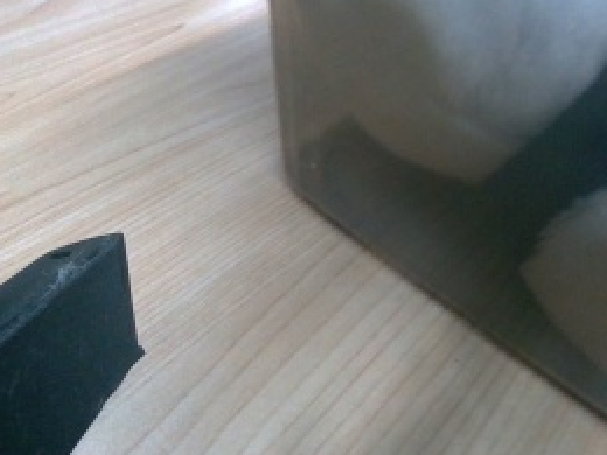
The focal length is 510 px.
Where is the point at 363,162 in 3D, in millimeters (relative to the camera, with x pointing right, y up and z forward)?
(19, 21, 162)

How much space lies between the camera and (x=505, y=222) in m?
0.126

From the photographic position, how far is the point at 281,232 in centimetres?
18.7

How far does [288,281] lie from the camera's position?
0.173 meters

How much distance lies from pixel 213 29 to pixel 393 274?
176 millimetres

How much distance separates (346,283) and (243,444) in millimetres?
62

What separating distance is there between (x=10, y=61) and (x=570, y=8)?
0.241 m

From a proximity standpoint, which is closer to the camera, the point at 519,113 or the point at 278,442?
the point at 519,113

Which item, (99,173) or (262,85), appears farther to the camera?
(262,85)

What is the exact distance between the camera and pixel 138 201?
0.192 m

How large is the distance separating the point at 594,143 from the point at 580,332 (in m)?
0.058

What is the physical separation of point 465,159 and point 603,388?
0.268 ft

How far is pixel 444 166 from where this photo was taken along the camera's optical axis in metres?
0.131

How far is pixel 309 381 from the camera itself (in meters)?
0.150

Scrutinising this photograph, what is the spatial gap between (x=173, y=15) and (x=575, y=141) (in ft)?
0.801

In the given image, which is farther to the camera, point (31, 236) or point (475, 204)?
point (31, 236)

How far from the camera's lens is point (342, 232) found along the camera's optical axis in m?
0.188

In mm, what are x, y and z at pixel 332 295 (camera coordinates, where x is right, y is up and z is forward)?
(10, -23, 170)

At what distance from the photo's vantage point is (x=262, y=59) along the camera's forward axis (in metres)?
0.260

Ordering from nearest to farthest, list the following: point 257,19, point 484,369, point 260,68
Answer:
point 484,369 < point 260,68 < point 257,19

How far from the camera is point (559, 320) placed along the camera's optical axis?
0.132 meters

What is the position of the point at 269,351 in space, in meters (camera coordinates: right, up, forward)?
(-0.010, -0.038, 0.156)

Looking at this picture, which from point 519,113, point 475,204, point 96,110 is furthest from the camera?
point 96,110
